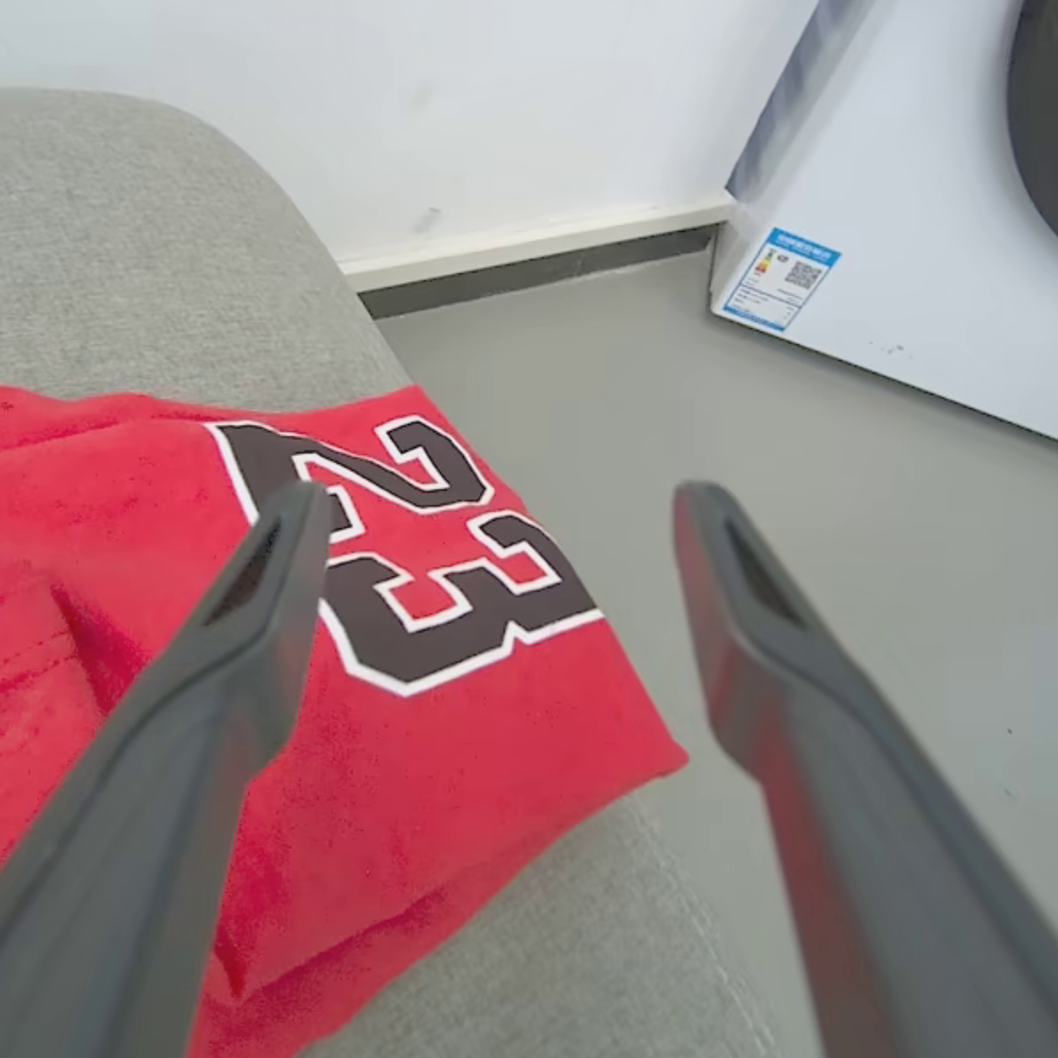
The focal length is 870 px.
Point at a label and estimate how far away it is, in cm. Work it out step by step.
Location: (787, 268)
Edges: (755, 323), (806, 240)
Span in pixels = √((806 − 755)² + (323 − 240)²) = 97 px
Real span ≈ 10.1 cm
Depth = focal length × real span ÷ span in pixels = 870 × 10.1 ÷ 97 = 90.6 cm
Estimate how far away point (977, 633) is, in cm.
81.8
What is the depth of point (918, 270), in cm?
84.2
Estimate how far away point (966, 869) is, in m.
0.062
